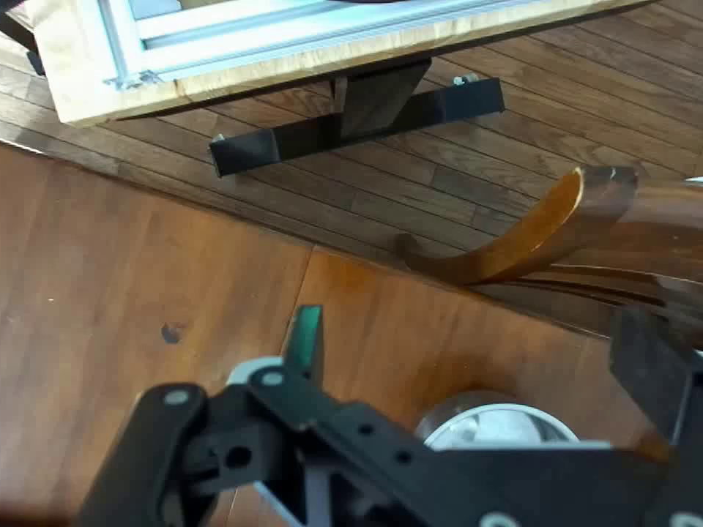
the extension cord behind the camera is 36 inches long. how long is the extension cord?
36 inches
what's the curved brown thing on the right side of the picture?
it's a piece of polished wooden furniture with a curved end.
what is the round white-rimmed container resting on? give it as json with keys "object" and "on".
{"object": "round white-rimmed container", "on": "wooden tabletop"}
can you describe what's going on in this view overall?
the camera looks down past a dark gripper at a reddish-brown wooden tabletop, with a round white-rimmed container partly hidden behind the gripper. beyond the table edge there's a plank floor, a curved piece of brown wooden furniture on the right, and another wooden surface with a metal frame on it at the top.
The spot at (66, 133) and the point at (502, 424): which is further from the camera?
The spot at (66, 133) is farther.
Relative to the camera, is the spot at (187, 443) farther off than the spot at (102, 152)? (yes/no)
no
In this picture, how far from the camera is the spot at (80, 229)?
That's 48.1 centimeters.
